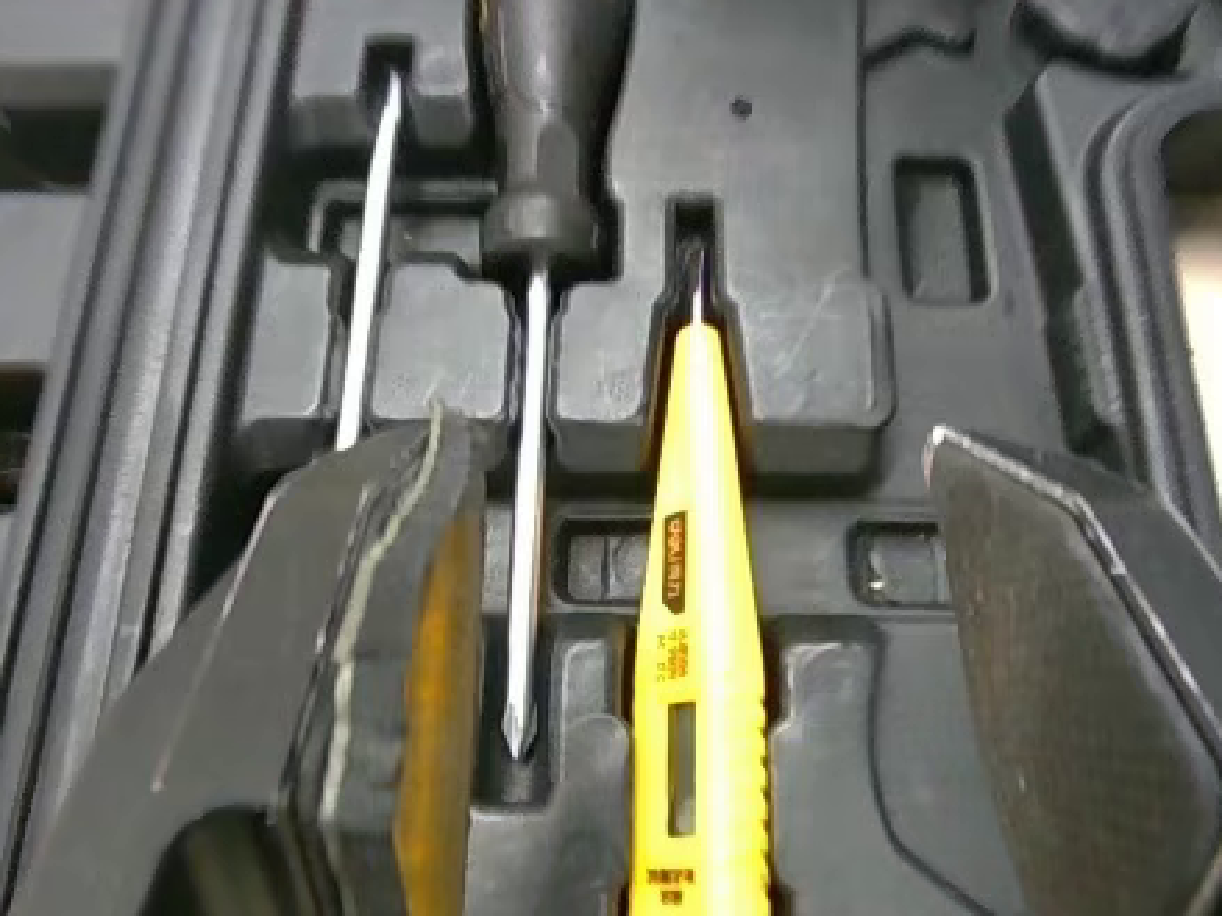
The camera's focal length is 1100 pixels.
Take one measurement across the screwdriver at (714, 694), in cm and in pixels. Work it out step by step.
Actual span ≈ 1.7 cm
Endpoints: (634, 697), (764, 693)
Apparent span = √((764 - 634)² + (697 - 693)²) = 130 px
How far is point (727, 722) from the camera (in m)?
0.141
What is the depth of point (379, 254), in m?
0.170
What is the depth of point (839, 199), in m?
0.171
